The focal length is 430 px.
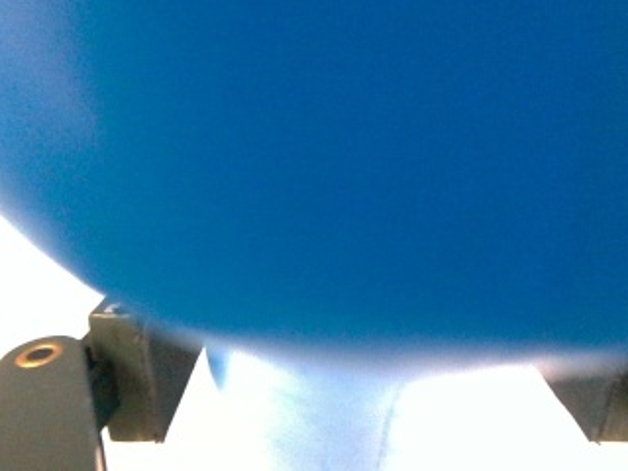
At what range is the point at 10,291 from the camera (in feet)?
0.612

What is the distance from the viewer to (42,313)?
0.179 metres

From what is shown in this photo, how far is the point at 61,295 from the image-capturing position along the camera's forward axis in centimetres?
18.5

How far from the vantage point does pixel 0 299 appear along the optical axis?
0.184m

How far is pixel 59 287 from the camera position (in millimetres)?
187
